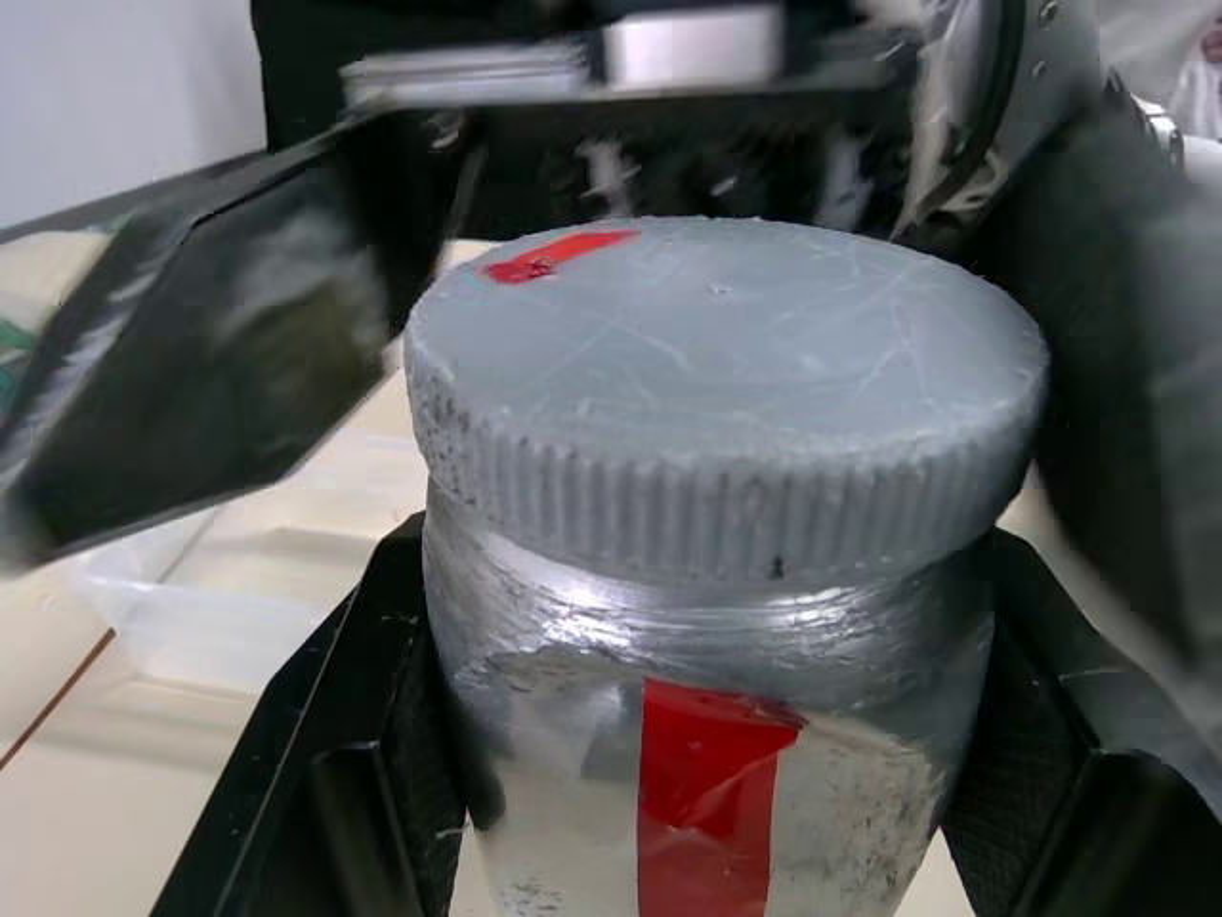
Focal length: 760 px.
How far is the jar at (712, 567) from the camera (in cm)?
6.3
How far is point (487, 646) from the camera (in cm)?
6.0
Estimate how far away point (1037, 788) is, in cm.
6.1
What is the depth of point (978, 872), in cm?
6.9
